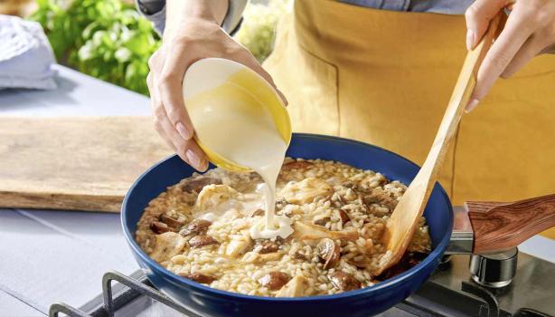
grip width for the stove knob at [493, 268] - 3.9 cm
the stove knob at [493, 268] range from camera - 92.0 cm
